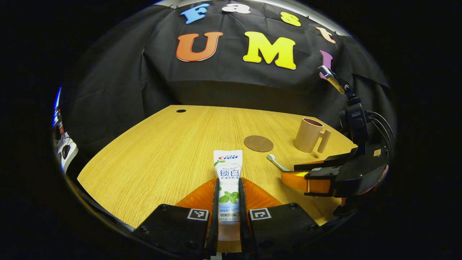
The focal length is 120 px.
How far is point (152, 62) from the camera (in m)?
0.47
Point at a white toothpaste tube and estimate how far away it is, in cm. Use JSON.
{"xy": [227, 180], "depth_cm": 13.6}
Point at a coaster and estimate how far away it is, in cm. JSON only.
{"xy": [258, 143], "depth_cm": 34.5}
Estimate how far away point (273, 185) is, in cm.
20.1
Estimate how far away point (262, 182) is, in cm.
21.0
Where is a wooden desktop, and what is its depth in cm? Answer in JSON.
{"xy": [162, 151], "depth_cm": 27.0}
